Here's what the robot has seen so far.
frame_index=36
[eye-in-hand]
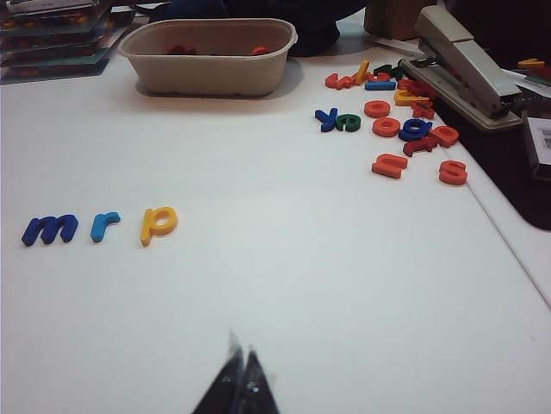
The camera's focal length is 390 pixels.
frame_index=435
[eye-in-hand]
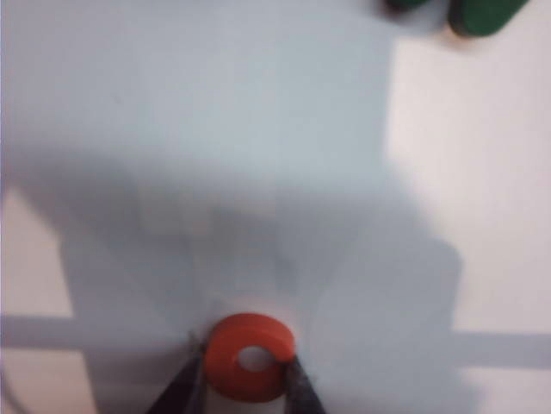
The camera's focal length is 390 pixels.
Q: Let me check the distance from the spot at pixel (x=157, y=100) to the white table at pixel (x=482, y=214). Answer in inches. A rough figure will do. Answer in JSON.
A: {"estimate_in": 3}
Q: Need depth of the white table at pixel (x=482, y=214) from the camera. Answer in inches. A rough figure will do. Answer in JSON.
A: {"estimate_in": 3}
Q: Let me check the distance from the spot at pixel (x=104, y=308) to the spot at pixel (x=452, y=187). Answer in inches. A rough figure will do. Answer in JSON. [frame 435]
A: {"estimate_in": 3}
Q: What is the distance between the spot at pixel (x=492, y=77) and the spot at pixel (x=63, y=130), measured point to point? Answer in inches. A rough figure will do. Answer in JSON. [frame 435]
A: {"estimate_in": 3}
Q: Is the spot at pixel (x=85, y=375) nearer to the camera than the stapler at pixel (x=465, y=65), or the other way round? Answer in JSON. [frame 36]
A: {"estimate": "spot at pixel (x=85, y=375)"}
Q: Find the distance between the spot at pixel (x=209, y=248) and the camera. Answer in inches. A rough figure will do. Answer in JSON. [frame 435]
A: {"estimate_in": 3}
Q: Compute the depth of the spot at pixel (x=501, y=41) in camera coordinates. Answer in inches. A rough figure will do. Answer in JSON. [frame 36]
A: {"estimate_in": 19}
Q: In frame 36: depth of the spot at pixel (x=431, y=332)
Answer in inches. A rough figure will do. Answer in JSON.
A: {"estimate_in": 8}
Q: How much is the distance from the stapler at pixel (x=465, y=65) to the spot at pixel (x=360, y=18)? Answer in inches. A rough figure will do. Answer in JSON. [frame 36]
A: {"estimate_in": 11}
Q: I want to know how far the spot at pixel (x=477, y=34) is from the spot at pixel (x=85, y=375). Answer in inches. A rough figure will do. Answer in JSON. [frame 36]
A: {"estimate_in": 21}
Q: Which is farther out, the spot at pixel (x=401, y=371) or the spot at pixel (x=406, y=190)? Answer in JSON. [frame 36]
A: {"estimate": "spot at pixel (x=406, y=190)"}
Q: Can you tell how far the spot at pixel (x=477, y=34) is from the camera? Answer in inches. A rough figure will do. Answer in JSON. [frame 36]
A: {"estimate_in": 19}
